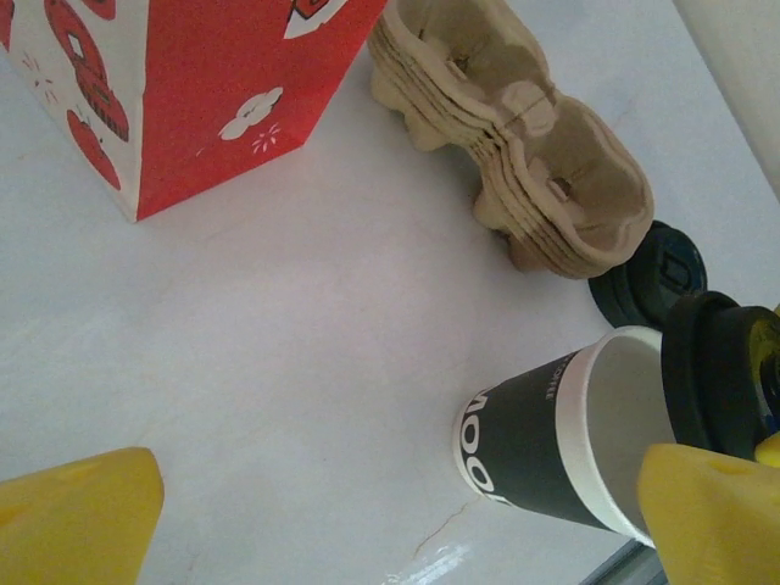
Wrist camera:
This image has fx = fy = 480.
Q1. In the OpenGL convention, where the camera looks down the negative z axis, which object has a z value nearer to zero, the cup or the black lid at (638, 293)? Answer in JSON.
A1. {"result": "the cup"}

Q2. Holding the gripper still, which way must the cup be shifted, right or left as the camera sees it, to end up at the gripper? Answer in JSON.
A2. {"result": "left"}

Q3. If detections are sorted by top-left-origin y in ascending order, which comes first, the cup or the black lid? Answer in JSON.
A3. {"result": "the black lid"}

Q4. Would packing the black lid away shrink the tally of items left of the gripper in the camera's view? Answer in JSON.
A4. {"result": "no"}

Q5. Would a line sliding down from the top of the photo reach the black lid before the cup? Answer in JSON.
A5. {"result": "yes"}

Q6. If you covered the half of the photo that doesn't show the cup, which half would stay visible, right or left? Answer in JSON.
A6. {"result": "right"}

